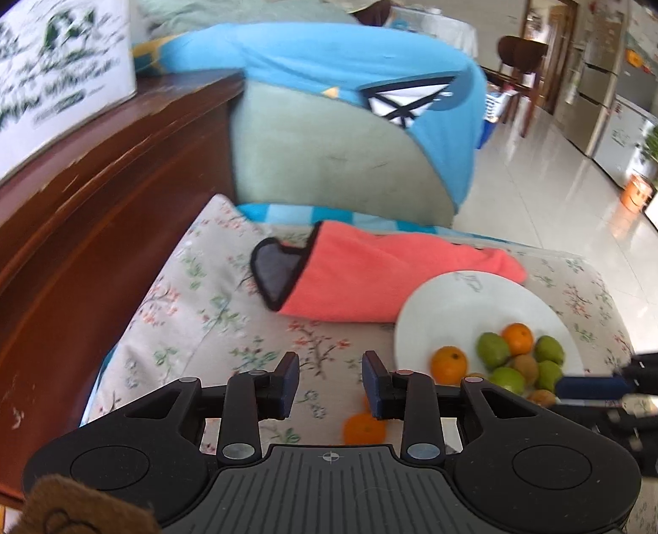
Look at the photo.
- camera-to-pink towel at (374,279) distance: 11.5 in.
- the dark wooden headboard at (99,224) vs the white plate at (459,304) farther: The white plate.
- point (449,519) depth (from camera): 1.4 in.
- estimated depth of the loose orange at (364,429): 7.5 in.
